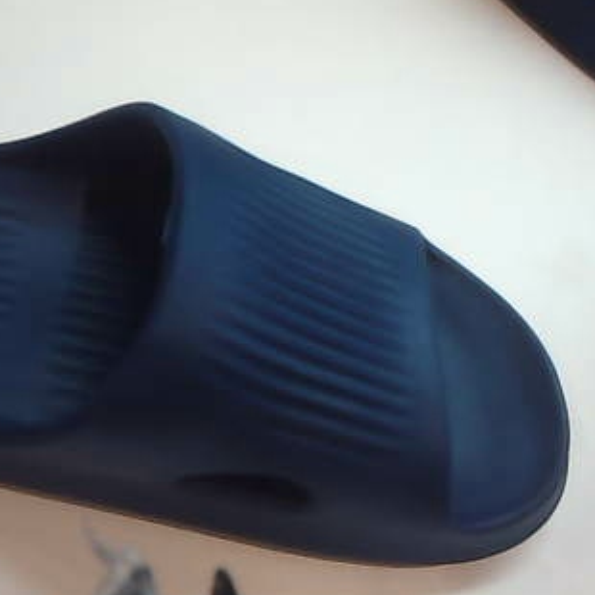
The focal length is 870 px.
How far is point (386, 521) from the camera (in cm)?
23.7
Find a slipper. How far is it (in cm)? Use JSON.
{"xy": [106, 309], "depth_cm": 24.5}
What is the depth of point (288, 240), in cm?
23.1
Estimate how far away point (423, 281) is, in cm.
25.4
